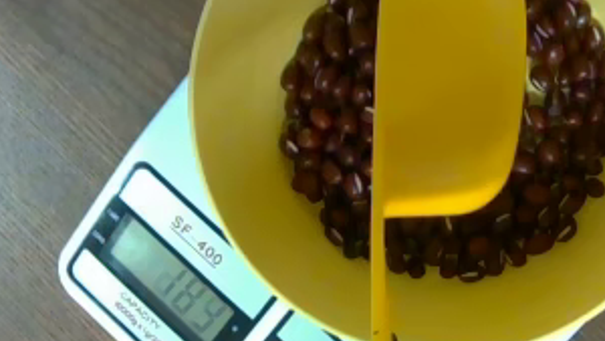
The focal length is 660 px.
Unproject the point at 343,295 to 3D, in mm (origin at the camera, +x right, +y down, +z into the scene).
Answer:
(11, 32, 166)

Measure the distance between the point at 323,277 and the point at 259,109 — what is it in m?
0.050

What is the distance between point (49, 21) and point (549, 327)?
0.733ft

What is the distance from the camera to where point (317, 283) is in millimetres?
168

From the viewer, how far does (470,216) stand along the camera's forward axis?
18.0 centimetres

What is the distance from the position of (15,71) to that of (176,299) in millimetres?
116

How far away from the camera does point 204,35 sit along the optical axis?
0.164m

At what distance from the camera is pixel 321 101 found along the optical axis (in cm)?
19.0

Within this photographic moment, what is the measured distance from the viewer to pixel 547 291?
0.157 meters

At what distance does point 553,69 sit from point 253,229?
0.300ft

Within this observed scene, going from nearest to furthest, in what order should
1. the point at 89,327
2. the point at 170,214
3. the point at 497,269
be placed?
the point at 497,269 → the point at 170,214 → the point at 89,327

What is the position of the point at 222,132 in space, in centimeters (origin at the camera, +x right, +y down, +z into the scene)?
(-1.9, -0.9, 17.3)

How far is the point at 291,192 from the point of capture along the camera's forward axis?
0.619 ft

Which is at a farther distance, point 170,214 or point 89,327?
point 89,327

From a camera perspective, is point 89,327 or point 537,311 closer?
point 537,311

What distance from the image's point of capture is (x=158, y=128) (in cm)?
23.6

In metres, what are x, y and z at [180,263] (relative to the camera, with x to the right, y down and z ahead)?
(-0.042, 0.033, 0.236)

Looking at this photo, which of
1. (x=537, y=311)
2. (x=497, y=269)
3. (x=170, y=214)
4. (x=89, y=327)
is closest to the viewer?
(x=537, y=311)

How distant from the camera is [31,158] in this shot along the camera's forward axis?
0.277 meters

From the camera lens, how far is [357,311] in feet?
0.532

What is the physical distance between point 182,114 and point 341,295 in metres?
0.098

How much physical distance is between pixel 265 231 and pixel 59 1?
0.509ft
